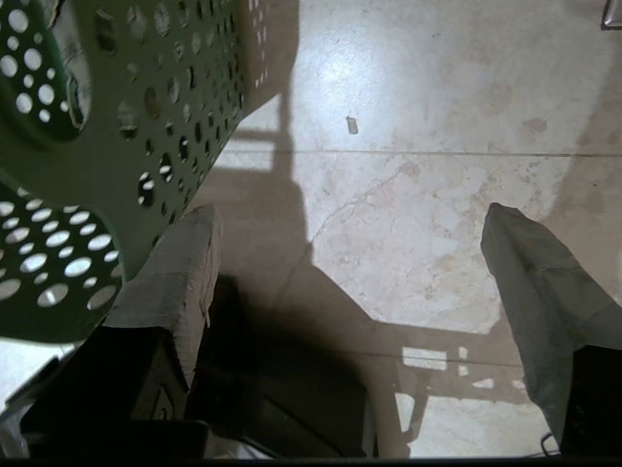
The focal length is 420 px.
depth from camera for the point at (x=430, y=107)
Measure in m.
0.446 metres
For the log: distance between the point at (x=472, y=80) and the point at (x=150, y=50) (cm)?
32.1 centimetres
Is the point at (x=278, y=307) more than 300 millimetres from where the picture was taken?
yep
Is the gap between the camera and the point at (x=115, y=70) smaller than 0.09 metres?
nope
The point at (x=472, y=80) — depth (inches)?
16.7 inches
